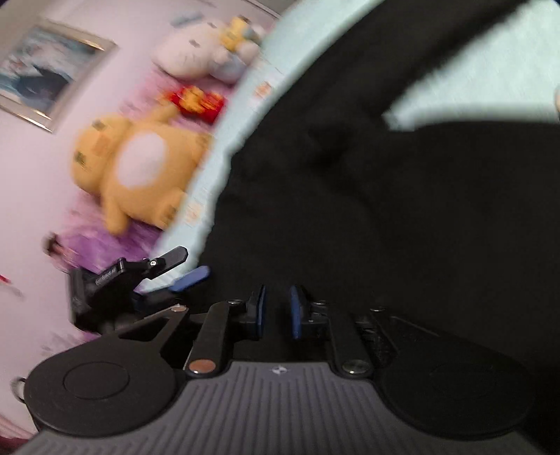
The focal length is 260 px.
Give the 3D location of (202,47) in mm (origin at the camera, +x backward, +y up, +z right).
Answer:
(-1031, 910, -403)

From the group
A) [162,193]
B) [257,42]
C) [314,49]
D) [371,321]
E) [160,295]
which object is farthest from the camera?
[257,42]

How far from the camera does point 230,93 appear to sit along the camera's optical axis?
4.097 feet

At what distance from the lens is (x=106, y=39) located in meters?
1.064

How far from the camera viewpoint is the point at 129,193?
823 millimetres

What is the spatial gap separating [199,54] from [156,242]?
3.049 feet

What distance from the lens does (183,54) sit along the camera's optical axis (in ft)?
3.354

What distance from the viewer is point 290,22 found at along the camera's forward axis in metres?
0.819

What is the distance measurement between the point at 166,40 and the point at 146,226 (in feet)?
3.346

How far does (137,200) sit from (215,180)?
413 millimetres

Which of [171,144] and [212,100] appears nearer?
[171,144]

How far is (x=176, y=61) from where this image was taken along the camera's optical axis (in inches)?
40.65

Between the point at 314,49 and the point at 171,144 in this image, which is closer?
the point at 314,49

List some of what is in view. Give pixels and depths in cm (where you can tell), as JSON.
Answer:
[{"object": "sheet", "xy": [473, 88]}, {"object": "red packet", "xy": [196, 102], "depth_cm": 108.4}, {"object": "yellow plush toy", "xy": [140, 168], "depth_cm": 81.8}, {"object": "white plush toy", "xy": [207, 49], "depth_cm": 103.9}]

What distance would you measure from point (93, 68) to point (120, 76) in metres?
0.249

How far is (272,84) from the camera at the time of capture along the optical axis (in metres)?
0.527

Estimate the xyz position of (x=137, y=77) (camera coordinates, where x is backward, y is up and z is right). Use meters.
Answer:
(-1.113, 0.855, -0.817)

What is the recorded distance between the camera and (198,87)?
3.897 feet
